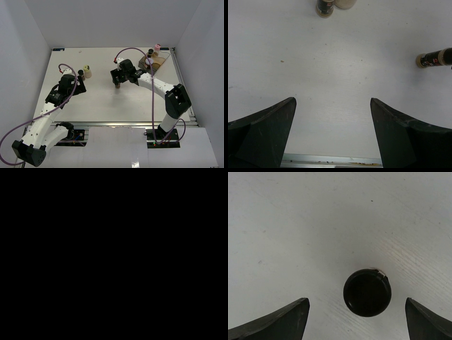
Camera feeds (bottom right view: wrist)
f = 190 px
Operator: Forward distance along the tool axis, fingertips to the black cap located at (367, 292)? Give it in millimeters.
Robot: 11
